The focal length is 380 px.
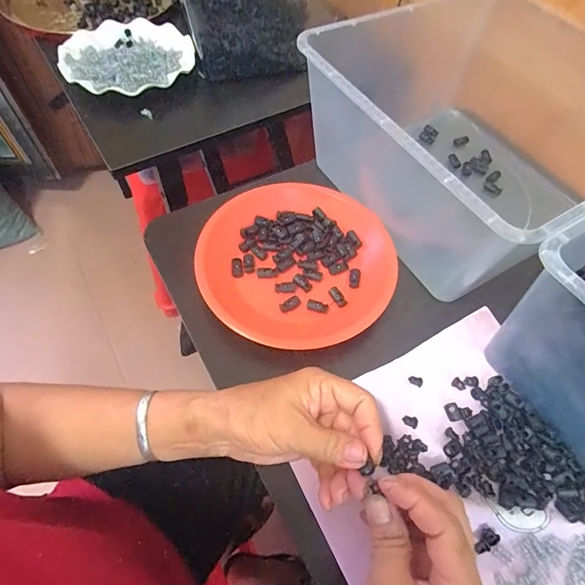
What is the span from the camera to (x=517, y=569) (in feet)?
0.90

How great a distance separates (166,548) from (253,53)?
64.2cm

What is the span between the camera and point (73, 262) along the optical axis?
1290 mm

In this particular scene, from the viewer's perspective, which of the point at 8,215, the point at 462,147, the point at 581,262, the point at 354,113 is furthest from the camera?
the point at 8,215

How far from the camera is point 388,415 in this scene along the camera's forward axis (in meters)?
0.31

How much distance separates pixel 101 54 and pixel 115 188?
0.93 meters

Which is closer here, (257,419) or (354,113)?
(257,419)

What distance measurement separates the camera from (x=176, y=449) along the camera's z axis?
0.30 metres

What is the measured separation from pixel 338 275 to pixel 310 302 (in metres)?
0.05

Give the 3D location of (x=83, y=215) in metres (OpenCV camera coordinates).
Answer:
(-0.758, -0.278, 1.388)

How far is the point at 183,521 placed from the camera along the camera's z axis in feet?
2.51

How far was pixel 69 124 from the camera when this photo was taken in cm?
132.3

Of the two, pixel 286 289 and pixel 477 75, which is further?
pixel 477 75

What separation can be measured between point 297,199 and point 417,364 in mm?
216

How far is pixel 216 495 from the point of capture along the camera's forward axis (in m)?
0.79

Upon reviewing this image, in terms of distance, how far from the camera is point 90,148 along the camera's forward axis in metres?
1.40

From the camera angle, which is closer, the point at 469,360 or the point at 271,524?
the point at 469,360

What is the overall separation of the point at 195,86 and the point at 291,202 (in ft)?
0.92

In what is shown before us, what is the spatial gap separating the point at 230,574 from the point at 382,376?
593mm

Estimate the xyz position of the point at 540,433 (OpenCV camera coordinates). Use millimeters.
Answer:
(202, 115, 312)

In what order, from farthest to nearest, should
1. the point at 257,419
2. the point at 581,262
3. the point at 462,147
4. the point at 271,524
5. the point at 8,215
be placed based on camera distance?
1. the point at 8,215
2. the point at 271,524
3. the point at 462,147
4. the point at 581,262
5. the point at 257,419

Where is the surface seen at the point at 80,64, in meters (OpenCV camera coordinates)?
(-0.299, -0.322, 0.541)

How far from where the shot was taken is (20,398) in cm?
32.3
